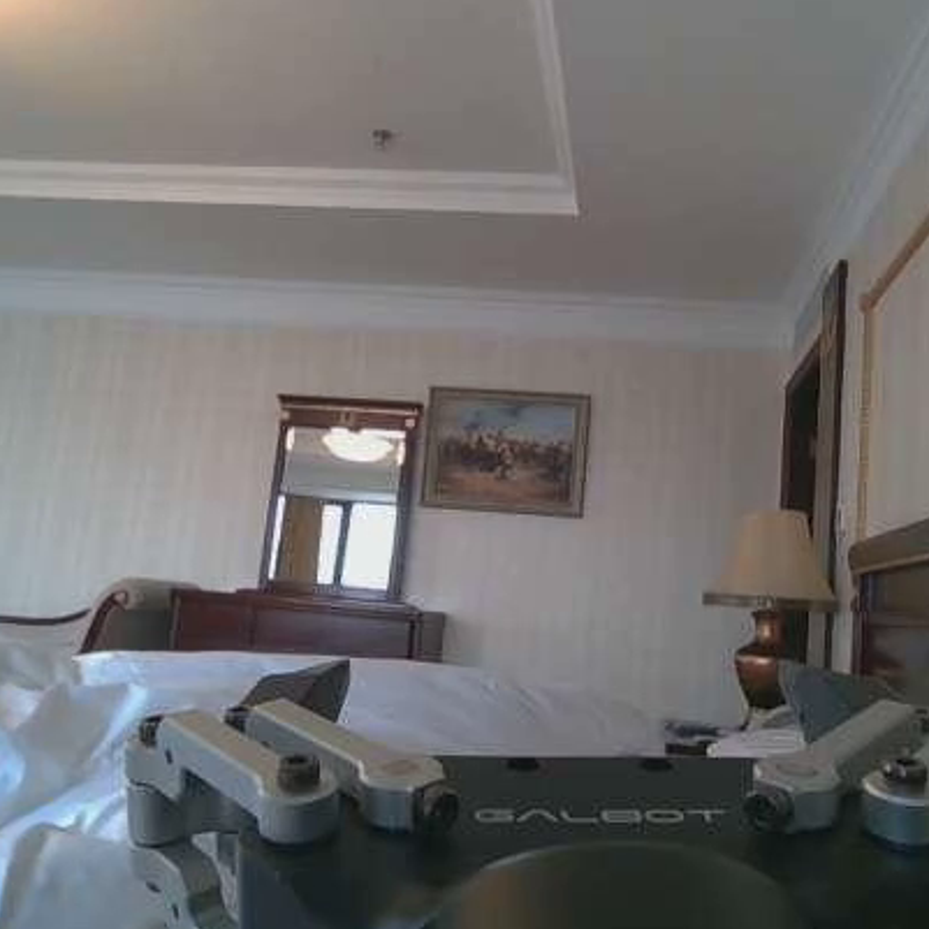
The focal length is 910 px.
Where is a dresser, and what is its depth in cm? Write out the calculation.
Pixel: (207, 619)
Opposite edges: (173, 618), (441, 630)
Size in the image = √((441 − 173)² + (630 − 618)²) = 268 px
Physical size ≈ 115.3 cm
Distance = focal length × physical size / size in the image = 910 × 115.3 / 268 = 391.5 cm
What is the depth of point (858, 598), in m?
2.336
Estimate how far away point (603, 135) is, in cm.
292.8
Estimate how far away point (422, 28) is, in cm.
262.7
